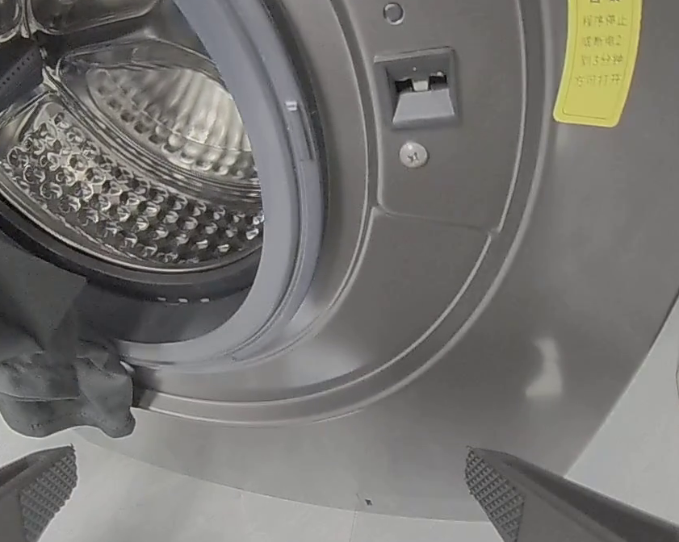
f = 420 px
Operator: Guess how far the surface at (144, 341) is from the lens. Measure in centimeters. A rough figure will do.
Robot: 27 cm
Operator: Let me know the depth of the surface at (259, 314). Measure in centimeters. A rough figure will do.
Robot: 20 cm
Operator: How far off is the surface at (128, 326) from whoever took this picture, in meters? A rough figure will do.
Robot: 0.29 m
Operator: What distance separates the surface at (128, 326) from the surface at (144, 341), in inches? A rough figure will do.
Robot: 1 in
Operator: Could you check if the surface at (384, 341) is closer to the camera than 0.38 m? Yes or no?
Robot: Yes
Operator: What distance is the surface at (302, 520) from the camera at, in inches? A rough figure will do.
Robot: 18 in
